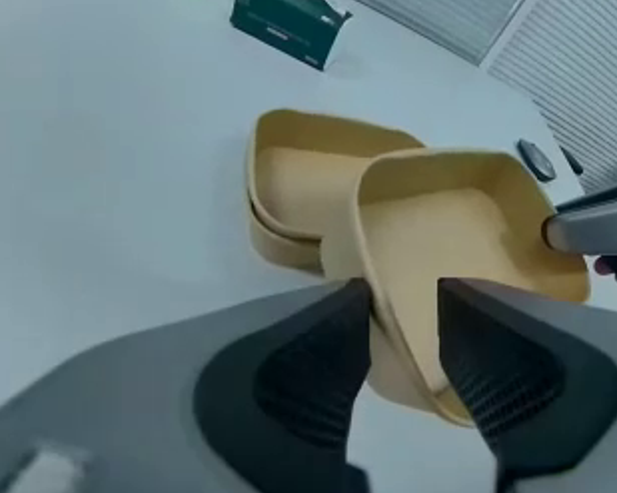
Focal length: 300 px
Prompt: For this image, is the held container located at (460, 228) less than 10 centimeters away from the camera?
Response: No.

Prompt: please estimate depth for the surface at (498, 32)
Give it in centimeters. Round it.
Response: 55 centimeters.

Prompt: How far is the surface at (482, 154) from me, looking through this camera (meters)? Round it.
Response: 0.15 meters.

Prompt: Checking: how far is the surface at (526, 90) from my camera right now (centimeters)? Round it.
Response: 65 centimeters.

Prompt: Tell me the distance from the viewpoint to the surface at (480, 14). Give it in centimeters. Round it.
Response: 54 centimeters.

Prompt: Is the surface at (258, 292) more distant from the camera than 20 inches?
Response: No.

